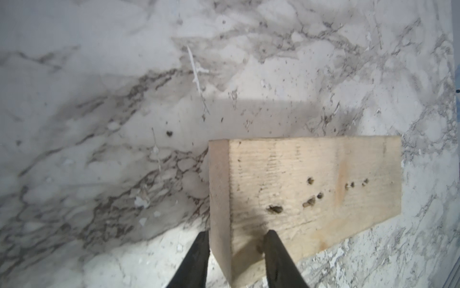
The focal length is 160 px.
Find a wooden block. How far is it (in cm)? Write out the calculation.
Location: (315, 189)
Edges: (304, 138), (307, 256)
Size in pixels = √((307 - 304)² + (256 - 138)²) = 118 px
Physical size ≈ 7.1 cm
Distance from the camera = focal length × physical size / size in pixels = 160 × 7.1 / 118 = 9.6 cm
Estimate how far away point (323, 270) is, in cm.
17.9
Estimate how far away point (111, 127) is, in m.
0.094
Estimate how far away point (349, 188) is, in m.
0.122
